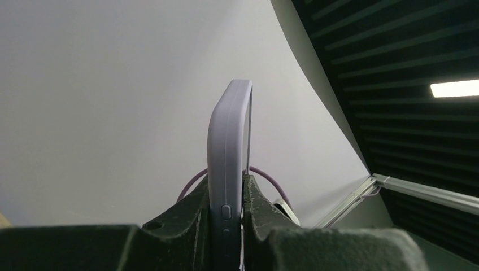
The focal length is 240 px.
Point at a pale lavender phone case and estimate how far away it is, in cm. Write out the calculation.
Location: (226, 147)
Edge pixels: (207, 173), (241, 175)
Size in pixels = √((241 − 207)² + (175 − 173)²) = 34 px
True size ≈ 1.2 cm
Distance = focal length × true size ÷ size in pixels = 240 × 1.2 ÷ 34 = 8.5 cm
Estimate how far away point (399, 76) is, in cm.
228.4
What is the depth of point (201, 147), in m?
0.717
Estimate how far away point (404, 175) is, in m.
2.763
